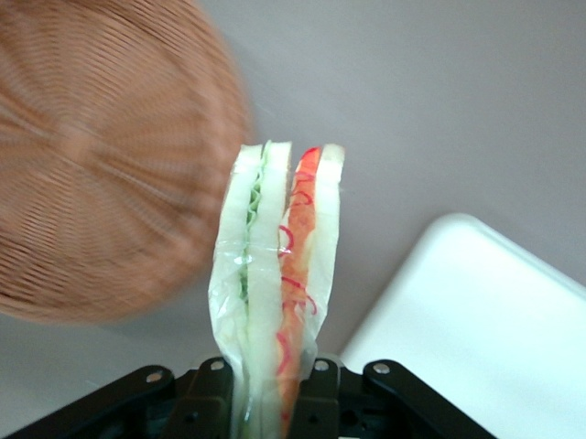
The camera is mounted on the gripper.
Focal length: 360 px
What's the z-distance of the surface at (x=536, y=80) from the camera? Round it.

~31 centimeters.

The surface at (x=190, y=111) or the sandwich at pixel (x=276, y=293): which one is nearer the camera?

The sandwich at pixel (x=276, y=293).

How far away does the surface at (x=248, y=76) sit from the point where this was shot? Round it.

~30 centimeters.

I want to know how far the surface at (x=185, y=204) is from the camera. Round it.

~31 centimeters.

Seen from the camera, which is farther off, the surface at (x=27, y=144) or the surface at (x=106, y=375)?

The surface at (x=106, y=375).

